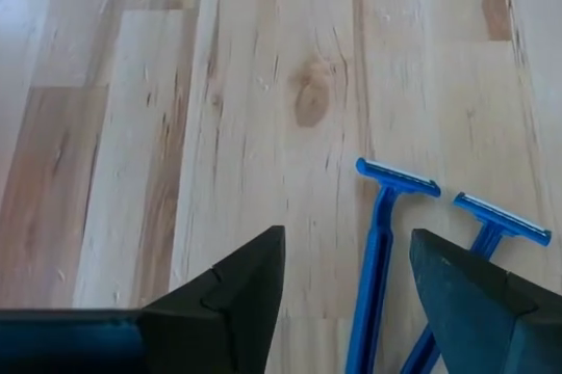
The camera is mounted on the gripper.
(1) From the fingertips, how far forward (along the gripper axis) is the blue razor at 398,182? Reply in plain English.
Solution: About 2.2in, forward only.
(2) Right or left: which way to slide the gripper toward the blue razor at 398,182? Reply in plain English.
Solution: Confirmed: right.
